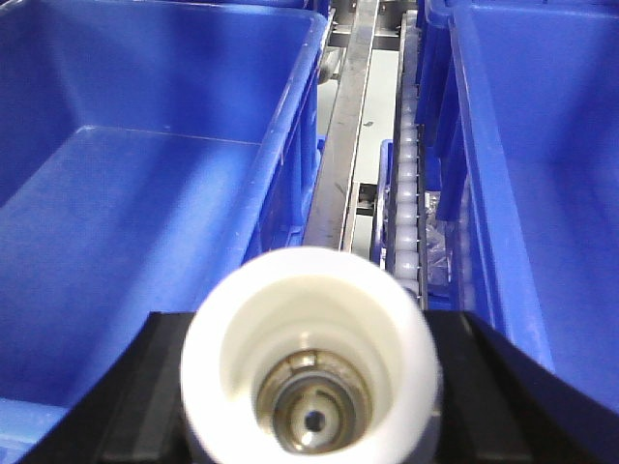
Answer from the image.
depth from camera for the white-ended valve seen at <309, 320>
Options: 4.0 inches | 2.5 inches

4.0 inches

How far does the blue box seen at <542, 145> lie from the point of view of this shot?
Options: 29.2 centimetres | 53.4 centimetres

53.4 centimetres

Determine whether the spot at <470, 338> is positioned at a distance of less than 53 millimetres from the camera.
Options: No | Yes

No

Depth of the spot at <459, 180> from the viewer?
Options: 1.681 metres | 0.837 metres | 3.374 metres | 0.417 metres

0.417 metres

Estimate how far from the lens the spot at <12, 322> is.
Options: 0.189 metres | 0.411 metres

0.411 metres

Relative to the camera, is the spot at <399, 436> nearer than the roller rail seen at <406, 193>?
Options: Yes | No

Yes

